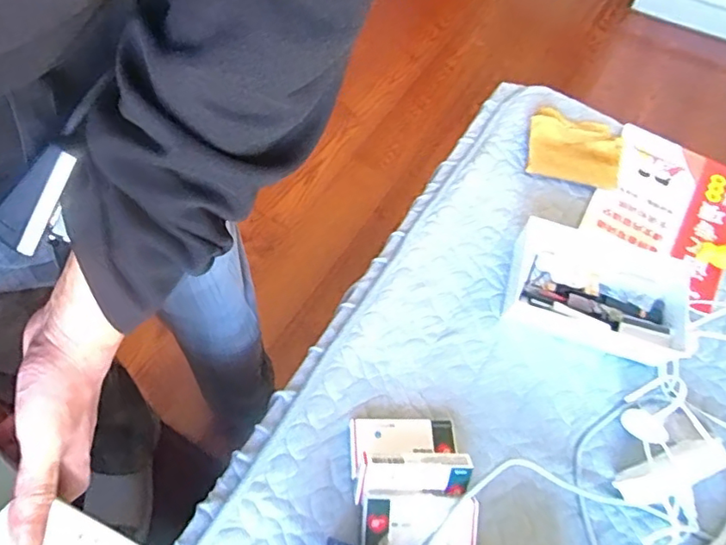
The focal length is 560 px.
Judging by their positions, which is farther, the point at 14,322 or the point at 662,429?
the point at 662,429

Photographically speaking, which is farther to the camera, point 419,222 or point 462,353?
point 419,222

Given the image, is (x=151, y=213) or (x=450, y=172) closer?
(x=151, y=213)

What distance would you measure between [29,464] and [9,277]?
267 millimetres

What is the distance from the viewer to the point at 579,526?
26.60 inches

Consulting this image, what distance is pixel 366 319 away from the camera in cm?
75.9

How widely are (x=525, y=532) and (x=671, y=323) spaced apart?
1.113 feet

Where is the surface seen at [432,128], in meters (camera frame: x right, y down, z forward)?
(0.196, -0.409, 1.627)

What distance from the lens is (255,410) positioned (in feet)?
3.15

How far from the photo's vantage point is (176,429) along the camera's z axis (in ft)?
3.62

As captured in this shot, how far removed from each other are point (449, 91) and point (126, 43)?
152.4cm

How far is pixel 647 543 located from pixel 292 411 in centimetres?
43.3

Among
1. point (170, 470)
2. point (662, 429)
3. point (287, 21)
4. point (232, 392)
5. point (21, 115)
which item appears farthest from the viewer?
point (170, 470)

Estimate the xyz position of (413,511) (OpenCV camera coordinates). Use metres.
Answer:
(0.055, 0.261, 0.621)

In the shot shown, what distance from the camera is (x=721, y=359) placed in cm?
80.5

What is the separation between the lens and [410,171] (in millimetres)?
1532

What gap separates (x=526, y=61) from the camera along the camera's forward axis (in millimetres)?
1713

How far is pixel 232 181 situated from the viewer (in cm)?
30.1

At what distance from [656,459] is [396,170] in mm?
985

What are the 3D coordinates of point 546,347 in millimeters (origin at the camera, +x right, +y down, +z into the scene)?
(247, 102, 785)

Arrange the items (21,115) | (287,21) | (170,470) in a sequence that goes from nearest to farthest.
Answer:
(287,21)
(21,115)
(170,470)

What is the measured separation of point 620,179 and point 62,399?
90.0cm

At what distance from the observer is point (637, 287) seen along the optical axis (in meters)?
0.81
